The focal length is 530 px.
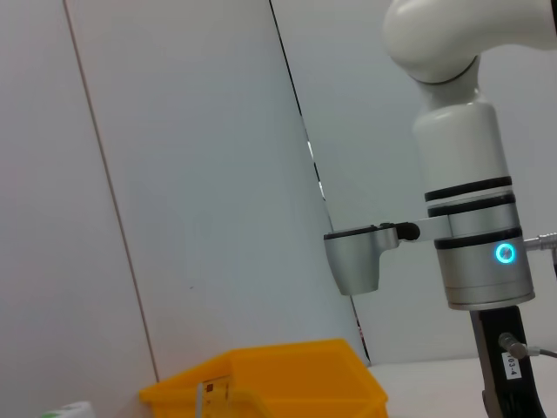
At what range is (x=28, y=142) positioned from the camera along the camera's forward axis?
21.83 inches

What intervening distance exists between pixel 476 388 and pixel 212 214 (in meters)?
0.40

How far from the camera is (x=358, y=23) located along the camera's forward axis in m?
0.84

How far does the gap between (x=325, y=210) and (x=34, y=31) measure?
1.707ft

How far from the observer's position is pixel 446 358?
815 millimetres

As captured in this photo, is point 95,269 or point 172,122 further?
point 172,122

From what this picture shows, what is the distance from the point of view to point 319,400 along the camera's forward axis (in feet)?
1.88

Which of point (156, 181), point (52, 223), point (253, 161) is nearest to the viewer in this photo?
point (52, 223)

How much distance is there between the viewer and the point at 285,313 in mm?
782

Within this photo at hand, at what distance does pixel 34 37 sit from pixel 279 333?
0.49 metres

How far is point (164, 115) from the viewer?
69.6cm

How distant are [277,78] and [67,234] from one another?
47.2 centimetres

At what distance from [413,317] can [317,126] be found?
35.1 cm

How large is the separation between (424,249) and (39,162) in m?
0.55

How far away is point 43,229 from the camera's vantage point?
54.5 centimetres

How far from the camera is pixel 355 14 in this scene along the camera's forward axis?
0.84 m

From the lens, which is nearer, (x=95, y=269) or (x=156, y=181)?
(x=95, y=269)

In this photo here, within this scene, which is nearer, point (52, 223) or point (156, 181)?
point (52, 223)

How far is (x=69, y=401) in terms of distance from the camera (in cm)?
52.4

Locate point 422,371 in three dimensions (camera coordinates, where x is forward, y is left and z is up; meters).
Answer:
(0.785, -0.220, -0.235)

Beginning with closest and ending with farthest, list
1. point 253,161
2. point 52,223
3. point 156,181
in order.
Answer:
point 52,223 → point 156,181 → point 253,161

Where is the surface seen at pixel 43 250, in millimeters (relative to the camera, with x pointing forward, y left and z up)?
(540, 231, -40)

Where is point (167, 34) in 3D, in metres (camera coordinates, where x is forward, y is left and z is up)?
(0.735, 0.144, 0.244)
